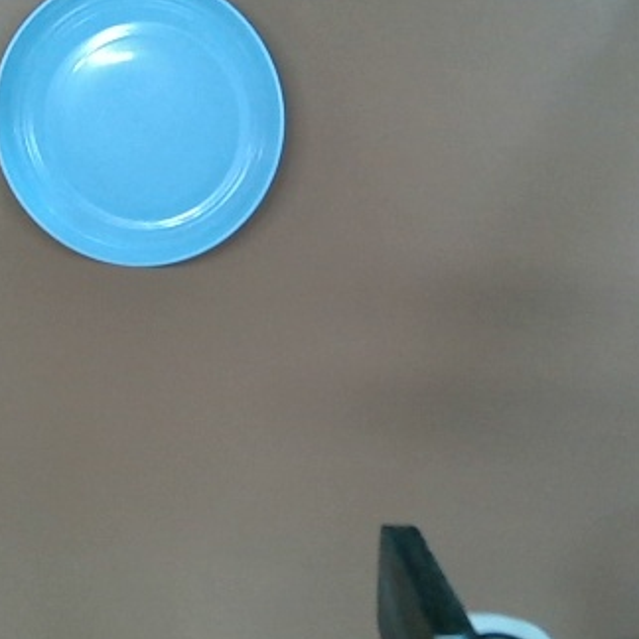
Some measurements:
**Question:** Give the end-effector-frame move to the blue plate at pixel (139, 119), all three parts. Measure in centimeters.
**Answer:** left 3.6 cm / up 11.8 cm / forward 38.6 cm

